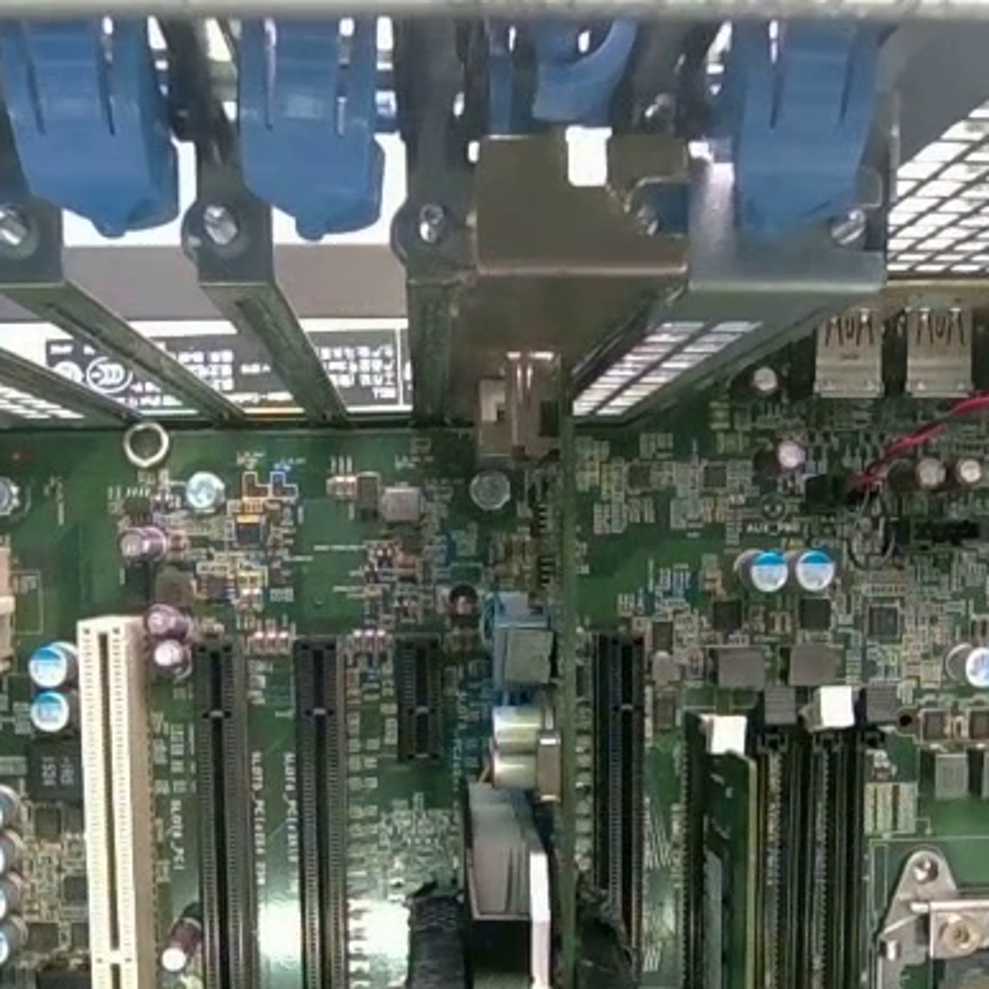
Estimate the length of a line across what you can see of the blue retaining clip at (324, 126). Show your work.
True size ~ 1.2 cm
Edges: (241, 130), (376, 125)
Size in pixels = sqrt((376 - 241)**2 + (130 - 125)**2) = 135 px
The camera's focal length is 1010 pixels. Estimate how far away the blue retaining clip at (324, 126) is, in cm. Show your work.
Distance = focal length * true size / size in pixels = 1010 * 1.2 / 135 = 9.0 cm
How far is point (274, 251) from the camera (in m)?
0.098
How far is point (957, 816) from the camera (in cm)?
21.4
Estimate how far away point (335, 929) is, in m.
0.210
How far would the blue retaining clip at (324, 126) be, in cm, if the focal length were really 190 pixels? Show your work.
Distance = focal length * true size / size in pixels = 190 * 1.2 / 135 = 1.7 cm
